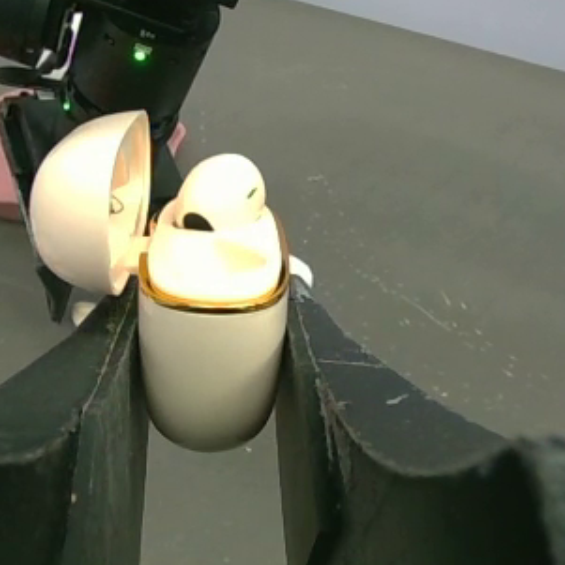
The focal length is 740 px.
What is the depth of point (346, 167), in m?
0.583
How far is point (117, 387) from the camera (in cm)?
9.2
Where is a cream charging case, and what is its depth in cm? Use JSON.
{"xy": [209, 342], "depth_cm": 10.0}
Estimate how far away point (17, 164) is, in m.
0.381
